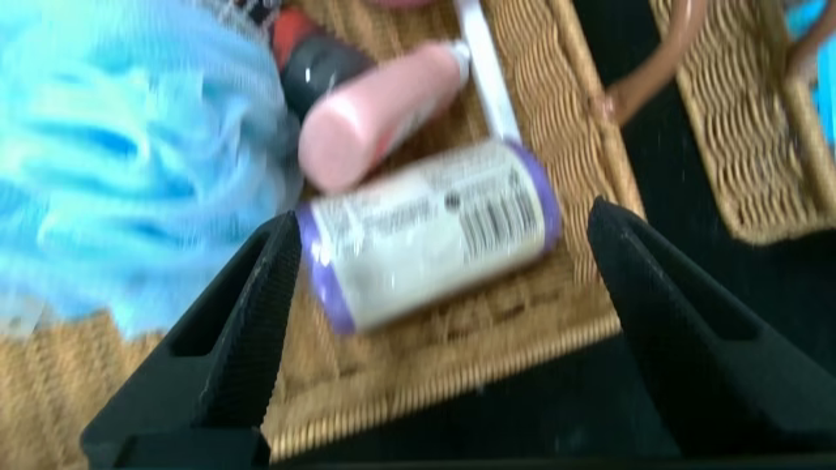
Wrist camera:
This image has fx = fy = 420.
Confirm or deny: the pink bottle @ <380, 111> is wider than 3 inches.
no
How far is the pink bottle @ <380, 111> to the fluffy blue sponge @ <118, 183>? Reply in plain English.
Best guess: 4.0 inches.
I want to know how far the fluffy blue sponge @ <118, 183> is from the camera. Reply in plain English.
5.0 inches.
